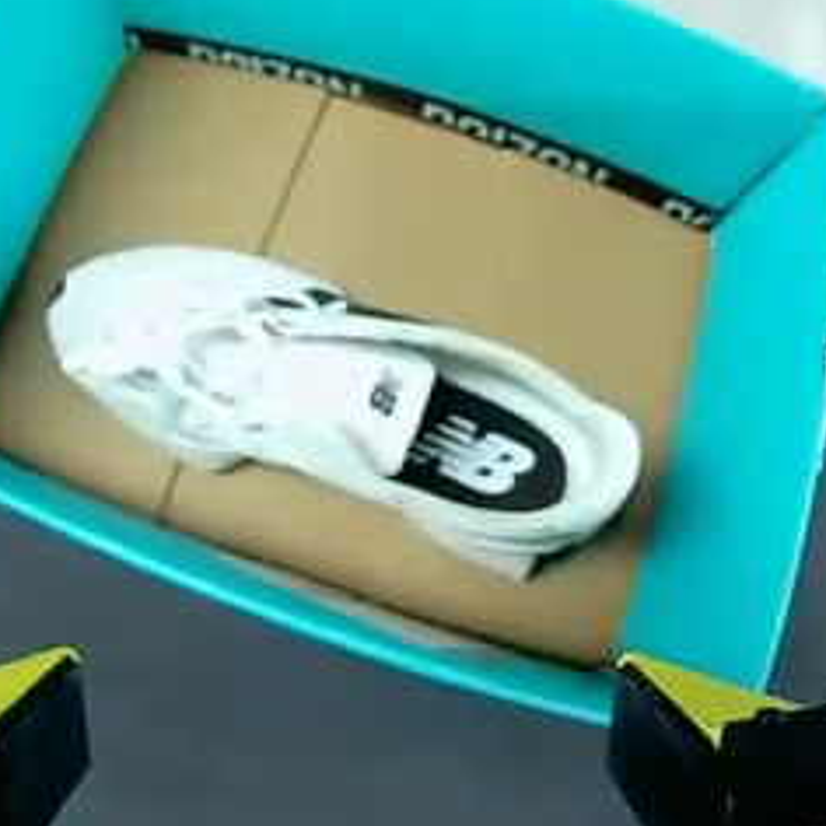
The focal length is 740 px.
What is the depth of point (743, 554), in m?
0.269
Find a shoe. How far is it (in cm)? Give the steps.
Position in the image: (232, 358)
Edge pixels: (314, 477), (371, 312)
Span in pixels = sqrt((371 - 314)^2 + (477 - 312)^2) = 175 px
True span: about 7.2 cm
Depth = focal length * true span / span in pixels = 740 * 7.2 / 175 = 30.4 cm
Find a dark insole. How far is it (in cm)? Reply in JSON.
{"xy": [481, 456], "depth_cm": 34.0}
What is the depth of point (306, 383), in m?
0.303
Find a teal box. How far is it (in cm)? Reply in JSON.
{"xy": [512, 43], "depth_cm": 32.8}
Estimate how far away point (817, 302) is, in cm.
26.2
